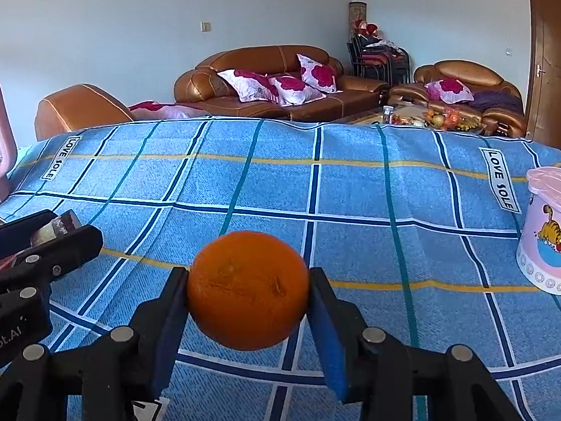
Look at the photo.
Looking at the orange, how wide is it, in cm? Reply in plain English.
The orange measures 4.1 centimetres across.

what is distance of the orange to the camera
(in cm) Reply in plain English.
From where the picture was taken, the orange is about 9.7 centimetres away.

